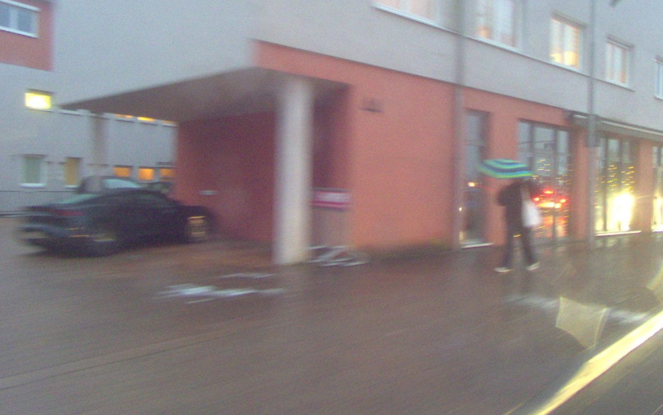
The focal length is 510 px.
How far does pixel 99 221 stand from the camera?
30.4 ft

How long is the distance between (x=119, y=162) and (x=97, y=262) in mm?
20138

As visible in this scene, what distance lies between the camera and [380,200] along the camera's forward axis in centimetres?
922

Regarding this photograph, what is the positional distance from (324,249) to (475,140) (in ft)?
13.6

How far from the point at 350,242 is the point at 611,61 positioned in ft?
34.2

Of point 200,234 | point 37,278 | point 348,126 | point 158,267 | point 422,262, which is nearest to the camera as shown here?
point 37,278

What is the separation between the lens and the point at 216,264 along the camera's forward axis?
808 centimetres

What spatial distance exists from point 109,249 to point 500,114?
8668mm

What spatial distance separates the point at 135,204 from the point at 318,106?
4.30 meters

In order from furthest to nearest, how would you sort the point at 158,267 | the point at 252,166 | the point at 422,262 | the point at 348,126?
the point at 252,166, the point at 422,262, the point at 348,126, the point at 158,267

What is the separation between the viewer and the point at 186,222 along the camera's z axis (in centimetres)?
1110

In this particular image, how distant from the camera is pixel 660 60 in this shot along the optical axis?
16.6 meters

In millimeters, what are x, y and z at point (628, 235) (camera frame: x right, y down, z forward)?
(8409, 768, 14521)

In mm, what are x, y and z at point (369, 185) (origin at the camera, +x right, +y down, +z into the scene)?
(679, -373, 9040)

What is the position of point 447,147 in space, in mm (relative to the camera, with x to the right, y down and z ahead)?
(2366, -1183, 10324)

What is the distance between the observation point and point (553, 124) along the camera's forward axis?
13.2 m

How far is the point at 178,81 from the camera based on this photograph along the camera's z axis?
8790 millimetres

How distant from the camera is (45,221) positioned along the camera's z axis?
8941 millimetres

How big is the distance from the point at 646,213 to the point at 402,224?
434 inches

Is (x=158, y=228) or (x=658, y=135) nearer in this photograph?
(x=158, y=228)

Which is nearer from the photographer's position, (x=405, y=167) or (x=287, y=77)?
(x=287, y=77)

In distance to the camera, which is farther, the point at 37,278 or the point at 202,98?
the point at 202,98

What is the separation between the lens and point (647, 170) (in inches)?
645
